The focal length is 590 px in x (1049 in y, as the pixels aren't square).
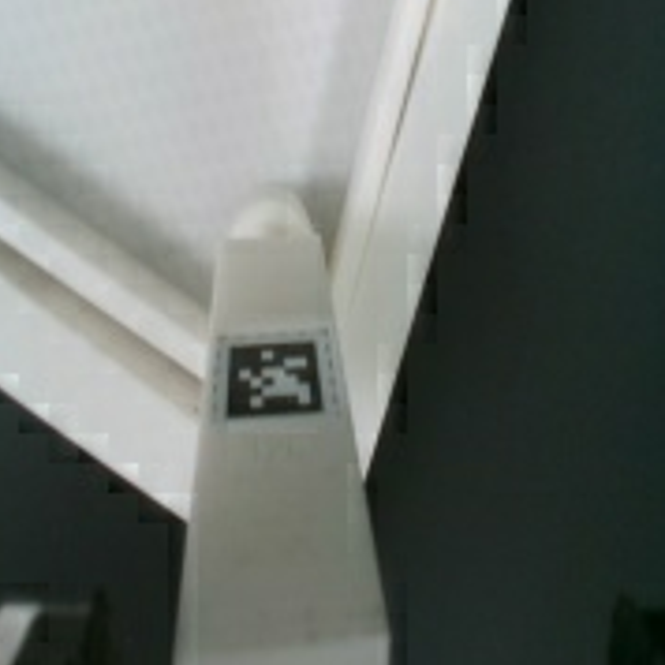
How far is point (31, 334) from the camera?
18.9cm

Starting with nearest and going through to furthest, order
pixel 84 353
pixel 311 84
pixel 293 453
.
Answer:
pixel 293 453
pixel 84 353
pixel 311 84

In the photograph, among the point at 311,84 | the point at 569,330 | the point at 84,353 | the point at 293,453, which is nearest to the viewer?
the point at 293,453

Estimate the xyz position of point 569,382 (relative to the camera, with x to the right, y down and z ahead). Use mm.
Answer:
(95, 11, 238)

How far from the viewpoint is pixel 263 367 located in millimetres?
131

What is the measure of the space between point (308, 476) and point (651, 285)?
183mm

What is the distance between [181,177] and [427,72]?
89 millimetres

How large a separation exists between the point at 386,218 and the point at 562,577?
0.124 m

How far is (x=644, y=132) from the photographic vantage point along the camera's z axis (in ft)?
0.741

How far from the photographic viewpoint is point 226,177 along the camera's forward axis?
0.700ft

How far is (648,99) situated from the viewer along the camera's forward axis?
8.82 inches

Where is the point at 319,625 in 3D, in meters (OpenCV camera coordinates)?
(-0.002, 0.024, 0.087)

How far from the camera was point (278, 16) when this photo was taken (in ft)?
0.681

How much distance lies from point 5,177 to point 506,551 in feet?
0.674

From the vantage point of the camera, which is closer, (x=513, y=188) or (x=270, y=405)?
(x=270, y=405)

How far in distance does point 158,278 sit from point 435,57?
0.349 feet

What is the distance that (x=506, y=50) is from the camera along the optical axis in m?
0.217

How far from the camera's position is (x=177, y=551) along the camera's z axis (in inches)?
9.21

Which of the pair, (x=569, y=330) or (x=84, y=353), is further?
(x=569, y=330)

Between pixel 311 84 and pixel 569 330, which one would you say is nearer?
pixel 311 84

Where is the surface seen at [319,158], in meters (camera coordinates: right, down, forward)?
(-0.005, -0.036, 0.215)

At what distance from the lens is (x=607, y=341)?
236mm
